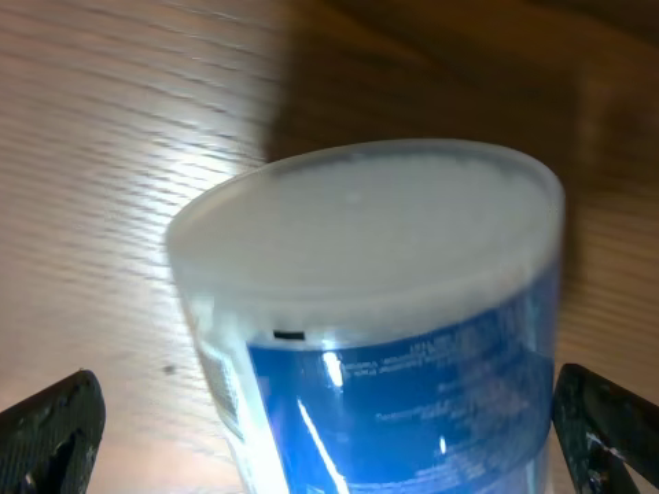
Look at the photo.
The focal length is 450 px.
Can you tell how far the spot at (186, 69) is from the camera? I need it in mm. 116 millimeters.
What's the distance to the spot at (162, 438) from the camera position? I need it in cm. 18.7 centimeters.
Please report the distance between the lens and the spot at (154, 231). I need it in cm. 14.0 centimeters.
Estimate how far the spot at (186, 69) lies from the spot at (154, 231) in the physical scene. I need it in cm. 5.1 centimeters.
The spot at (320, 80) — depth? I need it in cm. 11.6 centimeters.
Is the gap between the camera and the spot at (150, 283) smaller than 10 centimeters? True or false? False.
